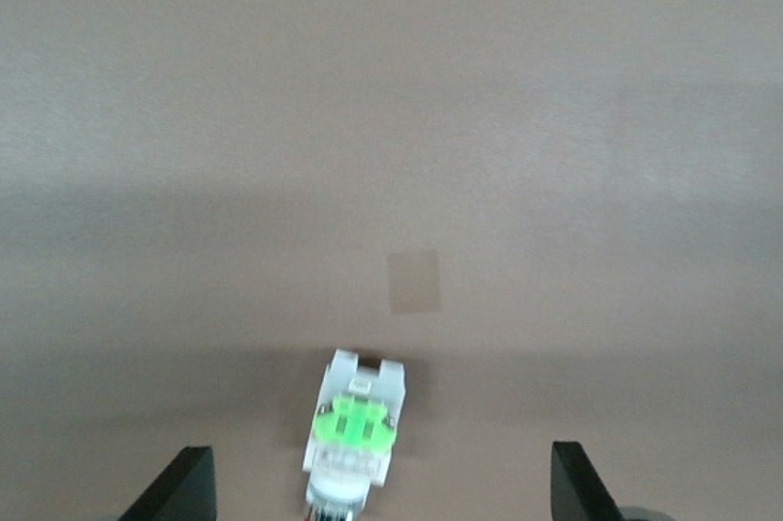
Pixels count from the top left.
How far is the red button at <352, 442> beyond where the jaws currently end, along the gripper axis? 8.3 cm.
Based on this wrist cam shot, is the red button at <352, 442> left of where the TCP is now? Yes.
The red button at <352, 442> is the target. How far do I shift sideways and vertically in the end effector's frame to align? Left 2.1 cm, down 3.3 cm.
